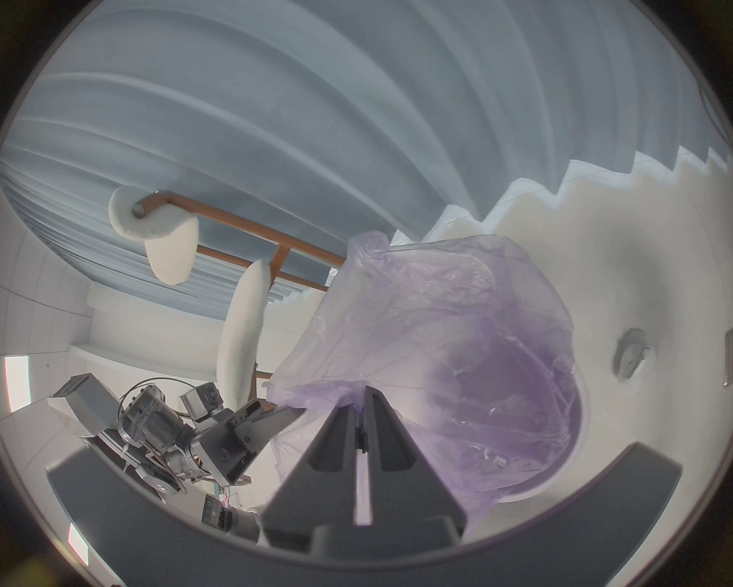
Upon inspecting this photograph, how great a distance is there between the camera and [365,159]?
1.234 feet

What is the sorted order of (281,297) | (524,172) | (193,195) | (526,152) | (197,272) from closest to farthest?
(526,152), (524,172), (193,195), (197,272), (281,297)

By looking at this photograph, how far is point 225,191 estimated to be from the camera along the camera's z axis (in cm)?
44.9

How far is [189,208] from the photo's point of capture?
0.301 m

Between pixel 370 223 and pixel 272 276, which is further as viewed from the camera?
pixel 370 223

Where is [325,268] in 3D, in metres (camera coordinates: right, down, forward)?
(-0.193, -0.126, 0.940)

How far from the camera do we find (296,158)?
336 millimetres

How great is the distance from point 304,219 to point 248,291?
25.5 cm

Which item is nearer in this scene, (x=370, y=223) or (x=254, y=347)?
(x=254, y=347)

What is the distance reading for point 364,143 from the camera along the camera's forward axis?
352 mm

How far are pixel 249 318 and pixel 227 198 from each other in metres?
0.388

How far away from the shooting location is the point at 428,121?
25.2 centimetres

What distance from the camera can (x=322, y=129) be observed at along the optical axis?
12.08 inches

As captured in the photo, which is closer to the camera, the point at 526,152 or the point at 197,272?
the point at 526,152

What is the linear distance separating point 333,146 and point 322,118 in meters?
0.061

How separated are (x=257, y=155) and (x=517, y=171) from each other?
24.42 inches

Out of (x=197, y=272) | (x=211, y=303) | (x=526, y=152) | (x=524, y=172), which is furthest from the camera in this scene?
(x=211, y=303)

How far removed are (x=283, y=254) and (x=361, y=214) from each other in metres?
0.258

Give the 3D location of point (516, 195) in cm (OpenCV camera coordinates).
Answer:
(40.6, -26.6, 41.6)

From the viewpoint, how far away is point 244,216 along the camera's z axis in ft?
1.743

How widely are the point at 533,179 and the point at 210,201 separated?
2.850 feet

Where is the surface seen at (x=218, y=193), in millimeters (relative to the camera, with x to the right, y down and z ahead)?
(-418, -287, 447)

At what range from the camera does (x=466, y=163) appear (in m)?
0.329
